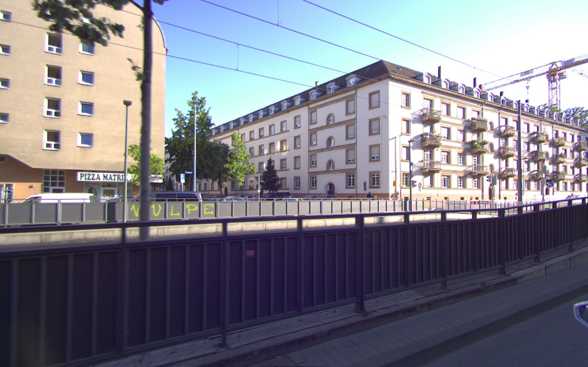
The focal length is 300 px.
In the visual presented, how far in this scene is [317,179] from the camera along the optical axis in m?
44.5

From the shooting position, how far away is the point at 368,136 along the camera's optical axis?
123ft

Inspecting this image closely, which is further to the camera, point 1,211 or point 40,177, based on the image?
point 40,177

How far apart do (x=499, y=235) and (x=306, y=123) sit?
43.4m

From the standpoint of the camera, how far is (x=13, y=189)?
2575 cm

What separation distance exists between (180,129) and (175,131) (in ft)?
5.24

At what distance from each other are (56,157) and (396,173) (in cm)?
3441

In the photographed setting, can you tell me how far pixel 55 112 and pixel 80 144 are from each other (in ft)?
20.3

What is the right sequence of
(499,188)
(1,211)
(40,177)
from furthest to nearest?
(499,188)
(40,177)
(1,211)

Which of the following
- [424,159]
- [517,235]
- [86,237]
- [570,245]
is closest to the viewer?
[517,235]

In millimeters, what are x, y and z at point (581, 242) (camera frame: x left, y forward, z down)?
(-5840, 6180, 1110)

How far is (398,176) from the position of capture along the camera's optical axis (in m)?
36.2

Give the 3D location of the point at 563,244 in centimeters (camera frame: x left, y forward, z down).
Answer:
(-524, 592, 111)

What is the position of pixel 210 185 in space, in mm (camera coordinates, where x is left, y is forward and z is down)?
(21349, 74790, -121)

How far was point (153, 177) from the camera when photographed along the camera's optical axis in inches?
1190

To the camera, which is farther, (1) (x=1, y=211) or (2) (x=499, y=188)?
(2) (x=499, y=188)

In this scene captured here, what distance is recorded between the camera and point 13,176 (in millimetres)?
25839

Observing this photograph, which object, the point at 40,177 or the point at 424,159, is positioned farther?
the point at 424,159

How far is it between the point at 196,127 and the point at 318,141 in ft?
56.3

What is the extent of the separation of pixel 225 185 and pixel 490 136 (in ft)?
168

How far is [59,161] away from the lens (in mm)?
26350

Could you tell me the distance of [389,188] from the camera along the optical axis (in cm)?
3564

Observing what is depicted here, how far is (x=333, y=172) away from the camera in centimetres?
4216
